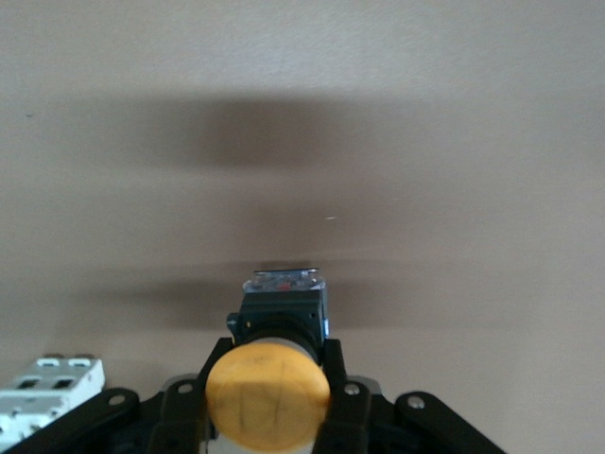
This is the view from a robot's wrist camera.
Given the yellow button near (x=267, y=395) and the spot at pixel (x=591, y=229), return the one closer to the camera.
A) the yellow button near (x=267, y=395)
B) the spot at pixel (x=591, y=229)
A
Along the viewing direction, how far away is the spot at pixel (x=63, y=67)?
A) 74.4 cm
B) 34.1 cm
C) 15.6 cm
C
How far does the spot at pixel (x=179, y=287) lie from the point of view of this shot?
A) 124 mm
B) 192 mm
B
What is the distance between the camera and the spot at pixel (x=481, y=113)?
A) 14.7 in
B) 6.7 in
B
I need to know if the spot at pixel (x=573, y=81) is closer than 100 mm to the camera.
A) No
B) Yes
A
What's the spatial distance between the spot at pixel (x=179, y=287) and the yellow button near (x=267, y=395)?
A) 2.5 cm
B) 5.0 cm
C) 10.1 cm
C
